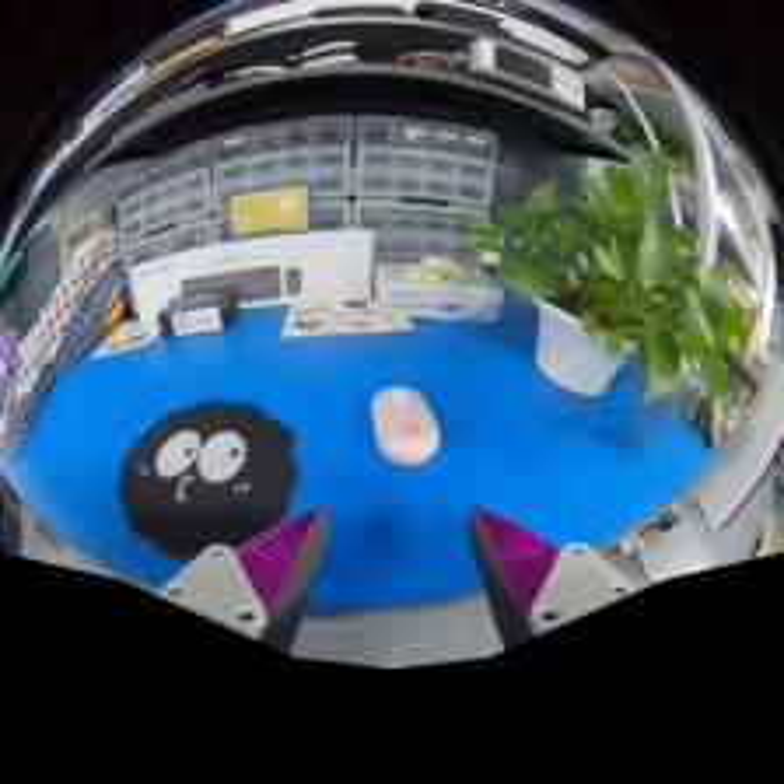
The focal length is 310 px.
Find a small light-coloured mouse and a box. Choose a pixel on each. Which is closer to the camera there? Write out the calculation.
Small light-coloured mouse: at (404, 421), depth ≈ 27.6 cm
Box: at (397, 288), depth ≈ 48.8 cm
Depths: 27.6 < 48.8
Closer: small light-coloured mouse
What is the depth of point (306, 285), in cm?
53.4
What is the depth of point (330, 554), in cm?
20.1
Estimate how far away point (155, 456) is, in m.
0.246
